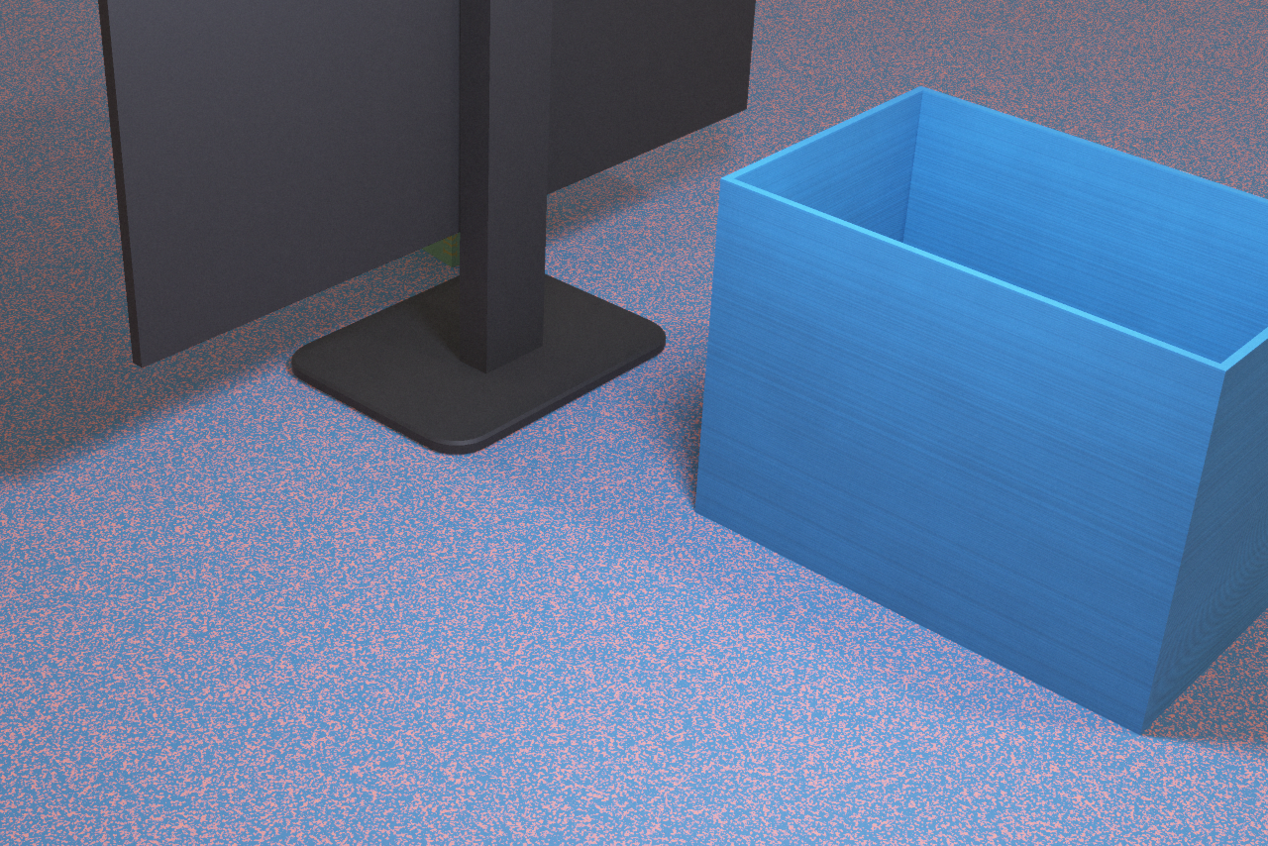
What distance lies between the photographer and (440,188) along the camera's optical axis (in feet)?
4.057

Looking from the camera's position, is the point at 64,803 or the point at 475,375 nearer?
the point at 64,803

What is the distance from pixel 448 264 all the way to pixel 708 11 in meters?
0.266

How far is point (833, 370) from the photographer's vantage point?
3.524 feet

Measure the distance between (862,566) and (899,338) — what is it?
0.490 feet

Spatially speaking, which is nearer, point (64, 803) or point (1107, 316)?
point (64, 803)

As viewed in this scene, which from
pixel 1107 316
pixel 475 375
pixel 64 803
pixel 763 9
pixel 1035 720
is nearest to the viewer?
pixel 64 803

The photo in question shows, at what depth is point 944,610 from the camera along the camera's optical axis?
3.565 feet

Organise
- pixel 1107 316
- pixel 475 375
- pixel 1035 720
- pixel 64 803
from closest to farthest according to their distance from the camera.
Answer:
pixel 64 803 → pixel 1035 720 → pixel 1107 316 → pixel 475 375

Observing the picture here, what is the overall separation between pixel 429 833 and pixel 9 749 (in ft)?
0.718

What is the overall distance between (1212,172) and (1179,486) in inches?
31.15

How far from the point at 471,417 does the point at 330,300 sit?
203mm

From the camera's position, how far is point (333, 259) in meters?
1.185

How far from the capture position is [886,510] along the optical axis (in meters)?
1.087

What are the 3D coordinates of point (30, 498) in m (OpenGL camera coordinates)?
(-0.359, -0.045, -1.168)

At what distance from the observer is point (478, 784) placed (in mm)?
973

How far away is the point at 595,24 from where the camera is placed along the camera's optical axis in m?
1.295

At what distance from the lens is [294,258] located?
3.805 ft

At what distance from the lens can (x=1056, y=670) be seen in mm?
1050

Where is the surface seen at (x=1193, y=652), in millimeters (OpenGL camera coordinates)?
(299, -122, -1048)

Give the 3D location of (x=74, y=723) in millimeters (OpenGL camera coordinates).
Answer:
(-284, -153, -997)

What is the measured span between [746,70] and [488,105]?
0.309m
